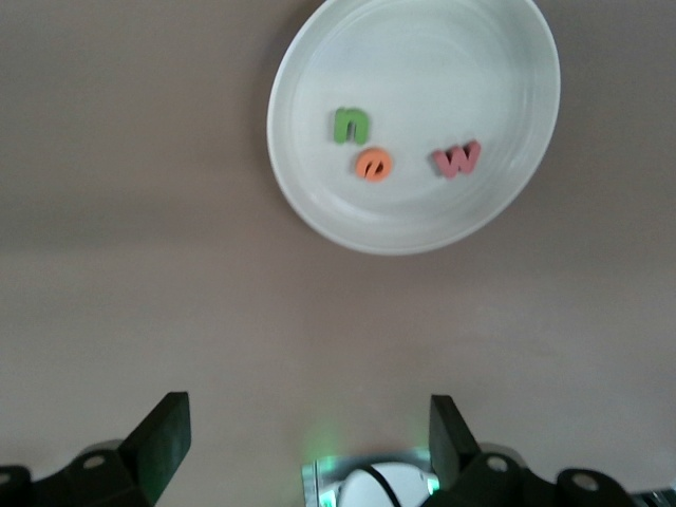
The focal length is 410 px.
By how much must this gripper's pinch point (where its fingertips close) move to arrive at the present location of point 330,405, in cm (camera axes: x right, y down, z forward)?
(-0.2, 12.0, 32.5)

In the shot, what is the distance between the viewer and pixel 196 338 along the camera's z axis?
1.316 feet

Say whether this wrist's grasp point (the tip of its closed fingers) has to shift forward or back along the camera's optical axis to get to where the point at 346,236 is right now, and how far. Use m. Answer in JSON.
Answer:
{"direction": "forward", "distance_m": 0.161}

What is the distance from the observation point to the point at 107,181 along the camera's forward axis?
296mm

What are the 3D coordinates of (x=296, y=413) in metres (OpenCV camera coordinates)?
(-0.054, 0.192, 0.493)

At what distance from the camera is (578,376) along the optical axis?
50.6 cm

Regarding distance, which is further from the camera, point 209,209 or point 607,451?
point 607,451

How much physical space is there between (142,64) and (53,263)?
18.5cm

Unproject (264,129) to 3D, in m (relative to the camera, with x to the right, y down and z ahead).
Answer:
(-0.053, -0.088, 0.287)

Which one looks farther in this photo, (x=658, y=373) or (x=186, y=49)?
(x=658, y=373)

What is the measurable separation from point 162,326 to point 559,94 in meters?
0.378

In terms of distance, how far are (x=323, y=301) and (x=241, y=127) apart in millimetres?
177

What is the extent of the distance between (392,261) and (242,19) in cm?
22.0

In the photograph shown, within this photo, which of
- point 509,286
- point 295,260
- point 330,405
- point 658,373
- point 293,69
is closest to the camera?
point 293,69

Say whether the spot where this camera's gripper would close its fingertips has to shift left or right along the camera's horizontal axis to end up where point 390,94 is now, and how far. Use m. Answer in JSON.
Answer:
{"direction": "right", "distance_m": 0.045}

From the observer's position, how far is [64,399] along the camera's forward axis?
1.430 ft

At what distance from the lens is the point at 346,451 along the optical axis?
1.826 ft

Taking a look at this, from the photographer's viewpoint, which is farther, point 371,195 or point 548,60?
point 371,195

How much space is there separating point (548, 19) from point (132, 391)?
50.1 centimetres

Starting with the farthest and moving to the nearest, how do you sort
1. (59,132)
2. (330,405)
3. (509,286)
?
(330,405)
(509,286)
(59,132)

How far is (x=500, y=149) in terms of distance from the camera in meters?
0.305

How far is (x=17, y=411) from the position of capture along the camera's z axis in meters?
0.438

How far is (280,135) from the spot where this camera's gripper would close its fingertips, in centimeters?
17.7

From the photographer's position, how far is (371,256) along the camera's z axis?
36.2 centimetres

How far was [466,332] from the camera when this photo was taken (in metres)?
0.434

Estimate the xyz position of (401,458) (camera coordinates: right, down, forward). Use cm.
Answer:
(8.9, 29.6, 59.1)

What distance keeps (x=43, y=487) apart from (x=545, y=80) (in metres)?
0.318
